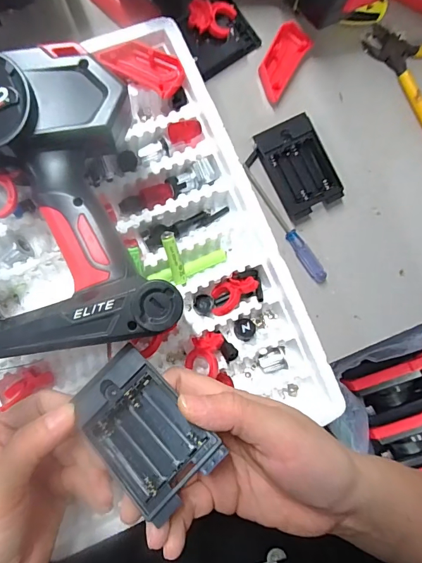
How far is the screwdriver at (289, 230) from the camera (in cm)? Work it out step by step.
Edges: (243, 166), (324, 282)
Physical size parallel to the image plane ≈ 12.6 cm
Apparent size = sqrt((324 - 243)^2 + (282 - 166)^2) = 141 px
Focal length ≈ 380 px
Depth = focal length * physical size / apparent size = 380 * 12.6 / 141 = 34.0 cm
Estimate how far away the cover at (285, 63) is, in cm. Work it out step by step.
Edges: (301, 28), (263, 91)
Physical size parallel to the image plane ≈ 6.7 cm
Apparent size = sqrt((301 - 263)^2 + (91 - 28)^2) = 74 px
Depth = focal length * physical size / apparent size = 380 * 6.7 / 74 = 34.4 cm
